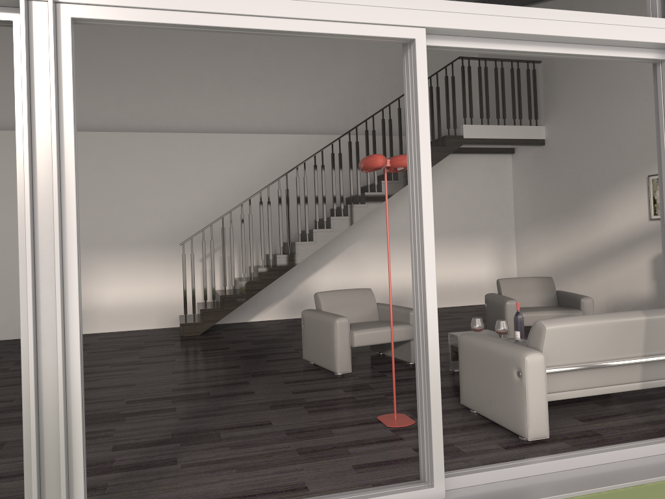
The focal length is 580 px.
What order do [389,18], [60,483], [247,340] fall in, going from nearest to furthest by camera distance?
[60,483] → [389,18] → [247,340]

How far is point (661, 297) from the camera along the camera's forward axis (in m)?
7.37

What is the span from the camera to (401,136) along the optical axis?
29.1 feet

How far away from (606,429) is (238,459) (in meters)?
2.25

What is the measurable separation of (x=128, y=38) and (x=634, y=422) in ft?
30.3

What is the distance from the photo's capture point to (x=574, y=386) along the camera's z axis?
357cm

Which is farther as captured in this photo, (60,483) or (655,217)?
(655,217)

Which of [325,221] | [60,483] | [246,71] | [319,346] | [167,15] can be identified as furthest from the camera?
[246,71]

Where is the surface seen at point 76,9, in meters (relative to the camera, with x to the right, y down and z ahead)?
(-1.02, -0.87, 2.31)

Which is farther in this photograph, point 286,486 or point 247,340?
point 247,340

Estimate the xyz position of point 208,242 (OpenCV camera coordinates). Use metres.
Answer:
(-1.94, 0.24, 9.02)

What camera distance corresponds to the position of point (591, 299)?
239 inches

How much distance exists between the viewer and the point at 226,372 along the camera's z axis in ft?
18.2

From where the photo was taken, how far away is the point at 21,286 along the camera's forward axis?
2.29 meters

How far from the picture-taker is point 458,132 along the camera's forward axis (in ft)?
30.6

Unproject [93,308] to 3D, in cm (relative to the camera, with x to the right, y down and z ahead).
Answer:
(-354, 120, 854)

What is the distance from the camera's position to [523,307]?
645cm

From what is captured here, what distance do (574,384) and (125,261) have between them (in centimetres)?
690

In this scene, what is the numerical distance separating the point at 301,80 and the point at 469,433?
8125 mm

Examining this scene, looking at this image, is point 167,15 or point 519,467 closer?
point 167,15

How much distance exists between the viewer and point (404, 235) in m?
9.90

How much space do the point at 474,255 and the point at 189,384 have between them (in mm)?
6421

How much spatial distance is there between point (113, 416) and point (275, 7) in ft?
10.6
